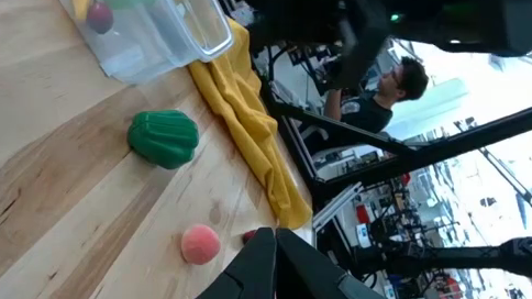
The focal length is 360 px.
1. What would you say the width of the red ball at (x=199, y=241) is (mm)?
32 mm
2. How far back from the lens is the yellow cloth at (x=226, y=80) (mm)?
503 mm
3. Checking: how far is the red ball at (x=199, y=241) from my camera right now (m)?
0.301 m
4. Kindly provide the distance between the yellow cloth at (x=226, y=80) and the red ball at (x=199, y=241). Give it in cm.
28.1 cm
